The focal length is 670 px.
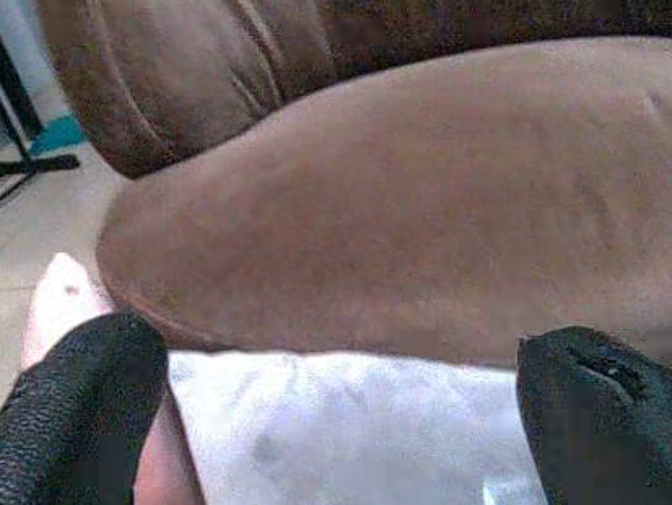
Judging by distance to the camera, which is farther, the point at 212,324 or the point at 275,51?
the point at 275,51

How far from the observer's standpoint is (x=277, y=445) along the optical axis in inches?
15.46

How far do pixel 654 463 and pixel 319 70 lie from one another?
826 mm

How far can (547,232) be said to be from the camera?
45.7 centimetres

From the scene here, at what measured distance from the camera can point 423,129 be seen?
58.7 centimetres

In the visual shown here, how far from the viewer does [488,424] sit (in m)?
0.356

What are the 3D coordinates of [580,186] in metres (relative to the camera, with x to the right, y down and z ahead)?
(0.169, -0.045, 0.479)

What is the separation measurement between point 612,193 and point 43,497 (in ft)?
1.535

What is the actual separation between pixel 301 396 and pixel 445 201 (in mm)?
187

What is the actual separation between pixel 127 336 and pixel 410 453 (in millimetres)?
297

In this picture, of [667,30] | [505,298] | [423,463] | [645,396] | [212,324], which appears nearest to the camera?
[645,396]

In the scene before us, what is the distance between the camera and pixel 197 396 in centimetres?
44.3

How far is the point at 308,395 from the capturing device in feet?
1.309

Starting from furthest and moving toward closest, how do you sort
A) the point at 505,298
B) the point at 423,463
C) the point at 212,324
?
the point at 212,324
the point at 505,298
the point at 423,463

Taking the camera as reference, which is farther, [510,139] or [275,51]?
[275,51]

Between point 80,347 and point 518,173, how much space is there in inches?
18.00

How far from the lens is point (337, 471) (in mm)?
371

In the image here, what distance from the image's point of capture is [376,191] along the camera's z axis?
0.524 metres

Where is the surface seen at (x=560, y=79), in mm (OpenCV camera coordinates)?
(206, -158, 641)

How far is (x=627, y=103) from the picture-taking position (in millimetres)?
556

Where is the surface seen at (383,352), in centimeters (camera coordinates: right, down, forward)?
(3.2, 6.8, 44.8)

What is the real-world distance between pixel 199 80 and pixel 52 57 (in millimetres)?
154

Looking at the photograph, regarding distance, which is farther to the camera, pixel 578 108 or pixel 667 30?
pixel 667 30
